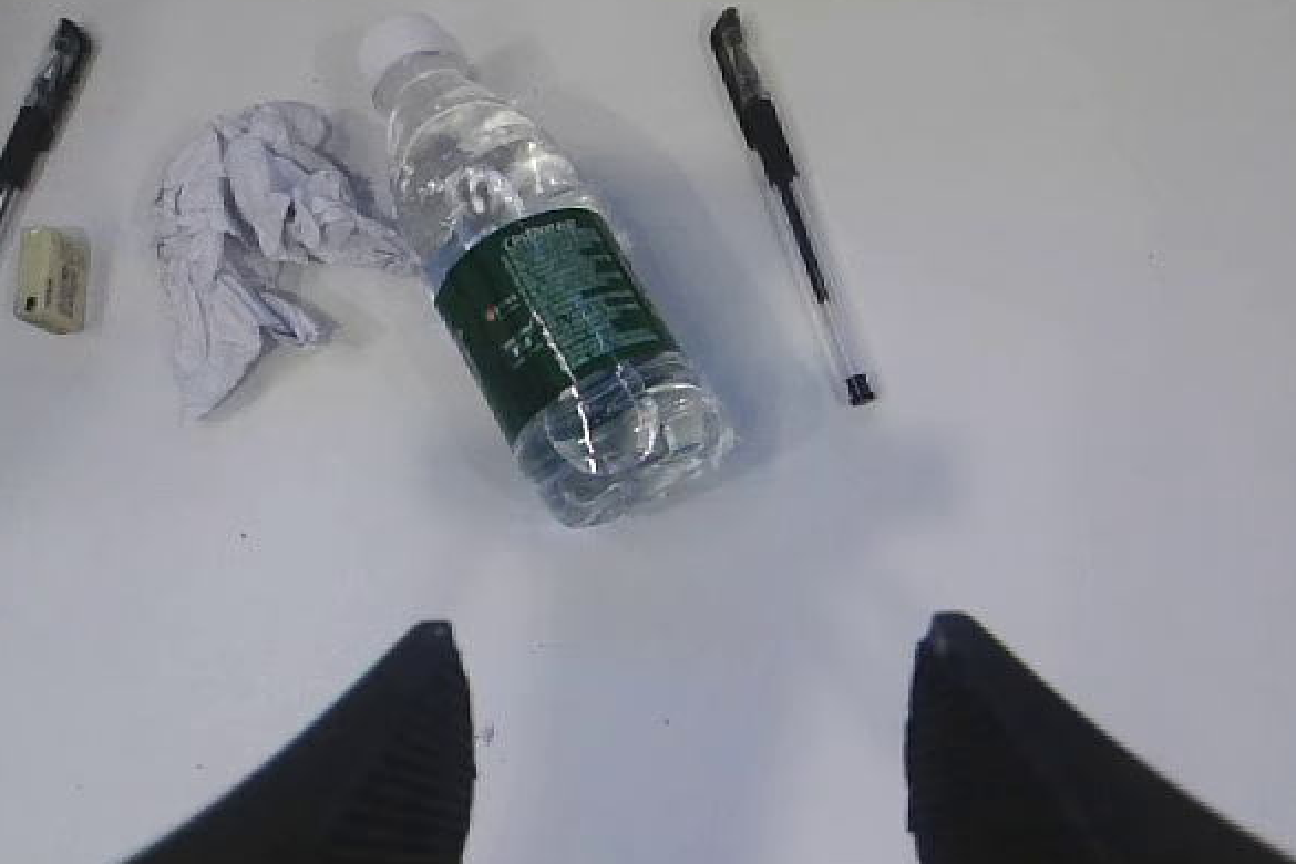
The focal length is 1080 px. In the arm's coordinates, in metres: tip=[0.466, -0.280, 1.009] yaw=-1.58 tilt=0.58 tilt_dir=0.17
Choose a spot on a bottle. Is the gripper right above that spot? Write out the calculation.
Bottle: pixel (610, 419)
Spot straight below the gripper: (746, 604)
Offset right in the image ≈ -0.035 m
Offset up in the image ≈ 0.053 m
Image right, in the arm's axes = (cos(yaw), sin(yaw)) = (cos(-1.58), sin(-1.58)) = (-0.009, -1.000)
Image up, in the arm's axes = (-sin(yaw), cos(yaw)) = (1.000, -0.009)
Move = offset right × image right + offset up × image up = -0.035 × (-0.009, -1.000) + 0.053 × (1.000, -0.009) = (0.053, 0.035) m
Goal = tip + move = (0.466, -0.280) + (0.053, 0.035) = (0.519, -0.245) m
Distance to move = √(0.053² + 0.035²) = 0.064 m
Lined up (within 0.02 m)? 0.064 ≥ 0.02, so no
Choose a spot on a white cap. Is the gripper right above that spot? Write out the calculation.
White cap: pixel (399, 36)
Spot straight below the gripper: (746, 604)
Offset right in the image ≈ -0.110 m
Offset up in the image ≈ 0.183 m
Image right, in the arm's axes = (cos(yaw), sin(yaw)) = (cos(-1.58), sin(-1.58)) = (-0.009, -1.000)
Image up, in the arm's axes = (-sin(yaw), cos(yaw)) = (1.000, -0.009)
Move = offset right × image right + offset up × image up = -0.110 × (-0.009, -1.000) + 0.183 × (1.000, -0.009) = (0.184, 0.108) m
Goal = tip + move = (0.466, -0.280) + (0.184, 0.108) = (0.650, -0.172) m
Distance to move = √(0.184² + 0.108²) = 0.213 m
Lined up (within 0.02 m)? 0.213 ≥ 0.02, so no
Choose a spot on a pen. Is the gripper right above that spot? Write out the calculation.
Pen: pixel (747, 96)
Spot straight below the gripper: (746, 604)
Offset right in the image ≈ 0.002 m
Offset up in the image ≈ 0.174 m
Image right, in the arm's axes = (cos(yaw), sin(yaw)) = (cos(-1.58), sin(-1.58)) = (-0.009, -1.000)
Image up, in the arm's axes = (-sin(yaw), cos(yaw)) = (1.000, -0.009)
Move = offset right × image right + offset up × image up = 0.002 × (-0.009, -1.000) + 0.174 × (1.000, -0.009) = (0.174, -0.004) m
Goal = tip + move = (0.466, -0.280) + (0.174, -0.004) = (0.640, -0.284) m
Distance to move = √(0.174² + (-0.004)²) = 0.174 m
Lined up (within 0.02 m)? 0.174 ≥ 0.02, so no
